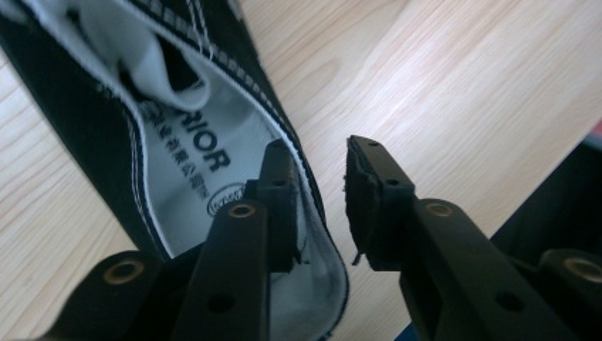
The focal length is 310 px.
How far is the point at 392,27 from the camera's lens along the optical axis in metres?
0.15

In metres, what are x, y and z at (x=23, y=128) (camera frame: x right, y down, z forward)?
(-0.116, -0.018, 0.128)

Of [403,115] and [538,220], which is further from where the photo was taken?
[538,220]

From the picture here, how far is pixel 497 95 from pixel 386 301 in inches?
4.90

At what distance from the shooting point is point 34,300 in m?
0.14

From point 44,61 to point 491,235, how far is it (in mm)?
220

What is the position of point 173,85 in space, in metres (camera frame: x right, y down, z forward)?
(-0.051, -0.034, 0.123)

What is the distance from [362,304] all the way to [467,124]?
11.0cm

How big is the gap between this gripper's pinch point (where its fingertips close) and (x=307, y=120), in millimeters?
44

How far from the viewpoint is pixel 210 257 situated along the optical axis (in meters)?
0.06

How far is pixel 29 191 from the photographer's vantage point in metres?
0.13

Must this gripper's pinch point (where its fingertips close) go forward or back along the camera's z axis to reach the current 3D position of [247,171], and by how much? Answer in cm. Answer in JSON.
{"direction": "forward", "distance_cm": 2.8}

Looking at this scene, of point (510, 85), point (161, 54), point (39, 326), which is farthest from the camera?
point (510, 85)

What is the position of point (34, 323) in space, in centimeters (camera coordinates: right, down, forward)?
(-11.8, 6.7, 13.6)

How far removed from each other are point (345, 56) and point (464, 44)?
2.53 inches

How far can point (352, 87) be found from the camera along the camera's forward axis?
0.490 feet

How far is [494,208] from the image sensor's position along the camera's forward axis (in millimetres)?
169

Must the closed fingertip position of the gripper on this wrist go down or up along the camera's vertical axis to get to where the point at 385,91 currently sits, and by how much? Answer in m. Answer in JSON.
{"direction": "up", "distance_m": 0.034}

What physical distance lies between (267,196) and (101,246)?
0.337ft

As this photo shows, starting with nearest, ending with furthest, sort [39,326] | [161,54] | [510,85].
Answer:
[161,54] < [39,326] < [510,85]

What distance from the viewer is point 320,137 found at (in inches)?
5.86

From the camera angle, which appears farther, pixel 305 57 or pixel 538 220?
pixel 538 220

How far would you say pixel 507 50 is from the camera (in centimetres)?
16.1

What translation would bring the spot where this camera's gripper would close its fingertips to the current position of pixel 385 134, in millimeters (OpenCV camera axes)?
(37, -14, 47)

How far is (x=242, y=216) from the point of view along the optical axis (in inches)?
2.94

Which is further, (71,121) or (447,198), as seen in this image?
(447,198)
